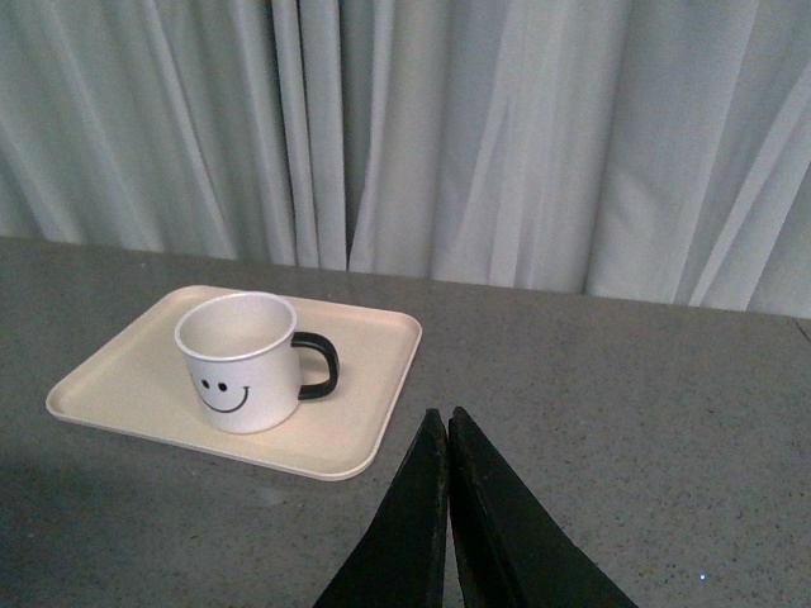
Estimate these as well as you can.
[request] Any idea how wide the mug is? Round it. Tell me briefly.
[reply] roughly 10 centimeters
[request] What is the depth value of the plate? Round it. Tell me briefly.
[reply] Its depth is about 48 centimeters.
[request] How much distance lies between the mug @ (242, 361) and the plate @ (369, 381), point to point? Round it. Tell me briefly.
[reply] Close to 14 centimeters.
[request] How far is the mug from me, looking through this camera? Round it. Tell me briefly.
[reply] It's roughly 37 centimeters from the lens.
